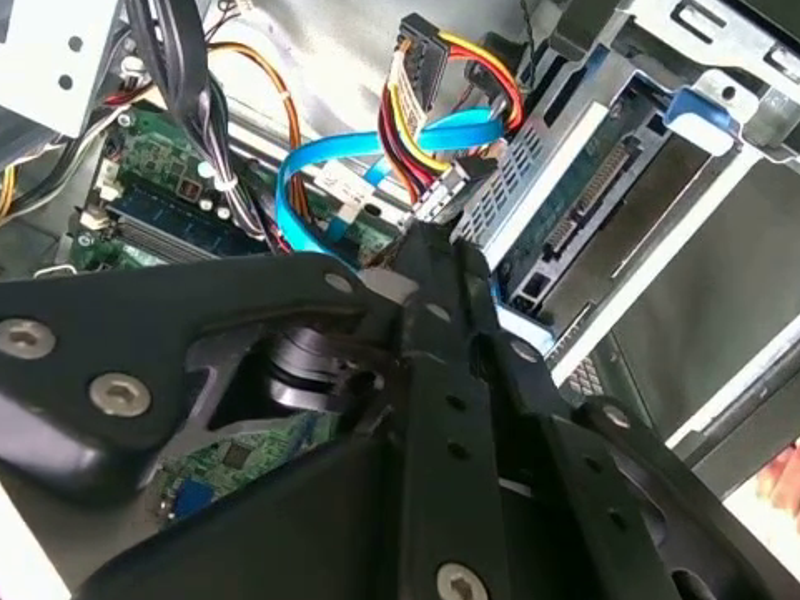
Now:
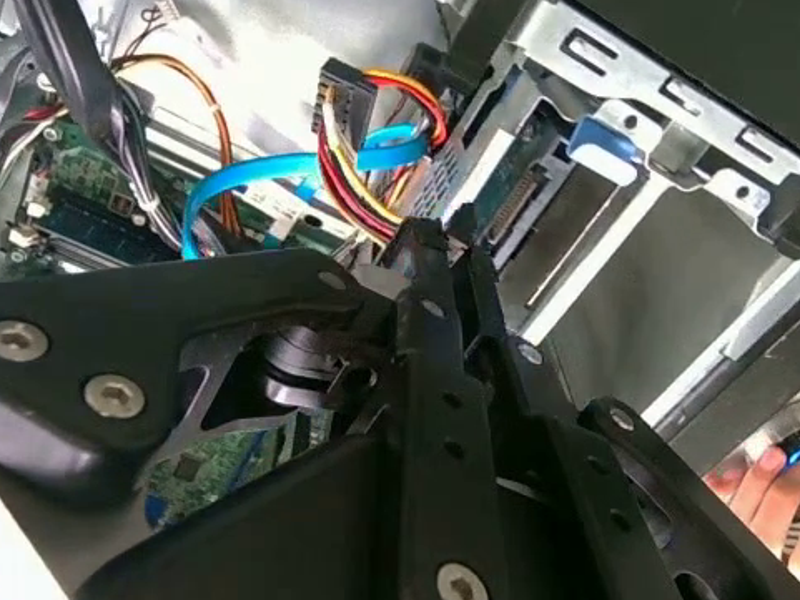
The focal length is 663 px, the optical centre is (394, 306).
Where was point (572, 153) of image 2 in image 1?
[670, 123]
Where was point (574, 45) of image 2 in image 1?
[684, 13]
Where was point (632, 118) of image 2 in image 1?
[731, 89]
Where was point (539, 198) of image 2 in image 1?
[631, 170]
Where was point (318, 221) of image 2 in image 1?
[377, 210]
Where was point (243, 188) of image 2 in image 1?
[312, 173]
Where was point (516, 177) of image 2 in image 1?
[604, 152]
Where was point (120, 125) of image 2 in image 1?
[206, 105]
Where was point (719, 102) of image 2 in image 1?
out of view
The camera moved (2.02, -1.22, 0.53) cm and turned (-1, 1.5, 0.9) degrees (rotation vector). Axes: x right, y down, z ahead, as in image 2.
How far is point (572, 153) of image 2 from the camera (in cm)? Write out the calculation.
Match in image 1: (670, 123)
Lens distortion: small
Without the rotation = (670, 123) rotated by (1, -1.5, -0.9) degrees = (648, 108)
Disparity in x = 648 - 572 = 76 px
Pixels from centre = 648 - 394 = 254 px
Depth = (focal length * move right - pixels from centre * move ahead) / disparity = (663 * 2.02 - 254 * 0.53) / 76 = (1339.26 - 134.62) / 76 = 1204.64 / 76 = 15.9 cm
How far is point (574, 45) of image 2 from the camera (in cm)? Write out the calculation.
Match in image 1: (684, 13)
Lens distortion: small
Without the rotation = (684, 13) rotated by (1, -1.5, -0.9) degrees = (661, -2)
Disparity in x = 661 - 574 = 87 px
Pixels from centre = 661 - 394 = 267 px
Depth = (focal length * move right - pixels from centre * move ahead) / disparity = (663 * 2.02 - 267 * 0.53) / 87 = (1339.26 - 141.51) / 87 = 1197.75 / 87 = 13.8 cm
